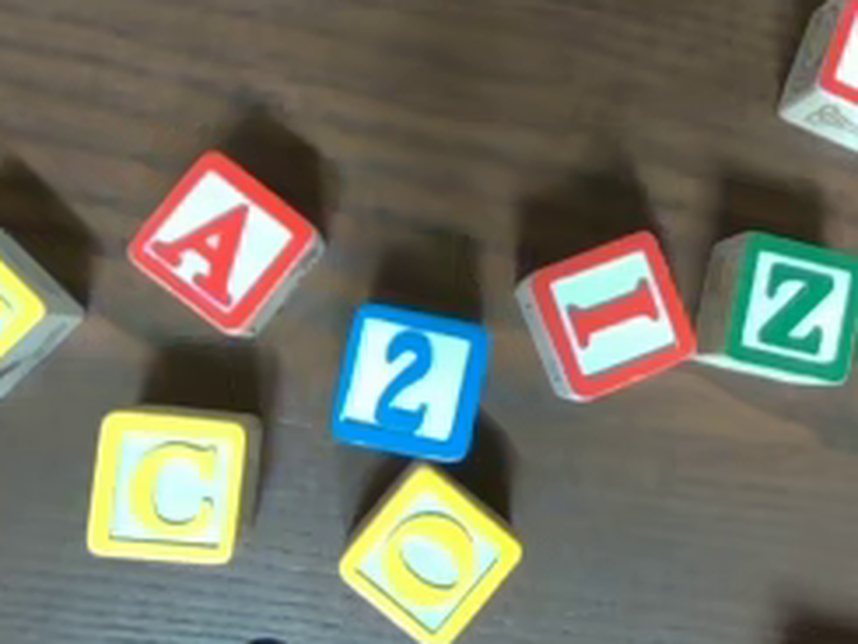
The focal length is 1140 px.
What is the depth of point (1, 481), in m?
0.26
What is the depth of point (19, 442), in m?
0.26
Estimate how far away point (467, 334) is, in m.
0.25
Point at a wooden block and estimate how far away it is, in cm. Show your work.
Location: (429, 565)
Edges: (382, 614), (476, 500)
Span in the image = √((476 - 382)² + (614 - 500)²) = 148 px
Physical span ≈ 3.1 cm
Distance = focal length × physical span / span in the image = 1140 × 3.1 / 148 = 23.9 cm
